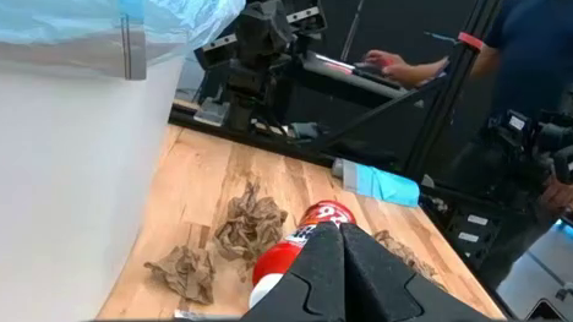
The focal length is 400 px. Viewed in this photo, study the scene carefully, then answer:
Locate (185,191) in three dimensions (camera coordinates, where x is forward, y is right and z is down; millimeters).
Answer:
(483, -120, 37)

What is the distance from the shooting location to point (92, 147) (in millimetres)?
229

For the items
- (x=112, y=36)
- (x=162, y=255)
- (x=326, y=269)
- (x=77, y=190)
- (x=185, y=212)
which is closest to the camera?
(x=326, y=269)

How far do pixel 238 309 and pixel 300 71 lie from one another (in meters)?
0.89

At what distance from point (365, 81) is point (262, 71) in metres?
0.53

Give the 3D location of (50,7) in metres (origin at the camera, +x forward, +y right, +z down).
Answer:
(0.185, -0.105, -0.068)

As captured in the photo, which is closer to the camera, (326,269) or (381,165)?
(326,269)

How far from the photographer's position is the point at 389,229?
1.828 ft

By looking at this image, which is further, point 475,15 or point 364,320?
point 475,15

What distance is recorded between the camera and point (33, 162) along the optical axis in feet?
0.71

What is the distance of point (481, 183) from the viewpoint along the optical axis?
34.04 inches

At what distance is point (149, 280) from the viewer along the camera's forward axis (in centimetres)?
32.8

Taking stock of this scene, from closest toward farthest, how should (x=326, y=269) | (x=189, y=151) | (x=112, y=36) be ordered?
(x=326, y=269)
(x=112, y=36)
(x=189, y=151)

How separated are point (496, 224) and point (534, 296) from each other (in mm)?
1609

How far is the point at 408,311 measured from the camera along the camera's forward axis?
0.06 meters

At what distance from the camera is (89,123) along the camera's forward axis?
0.22 metres

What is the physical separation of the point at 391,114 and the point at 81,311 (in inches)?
26.54

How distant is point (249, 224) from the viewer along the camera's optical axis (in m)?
0.43

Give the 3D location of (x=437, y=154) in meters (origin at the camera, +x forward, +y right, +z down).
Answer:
(0.880, 0.343, -0.014)

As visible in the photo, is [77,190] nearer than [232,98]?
Yes

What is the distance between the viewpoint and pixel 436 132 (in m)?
0.77

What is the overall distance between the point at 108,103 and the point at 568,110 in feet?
2.56

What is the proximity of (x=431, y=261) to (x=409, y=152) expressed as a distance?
333mm
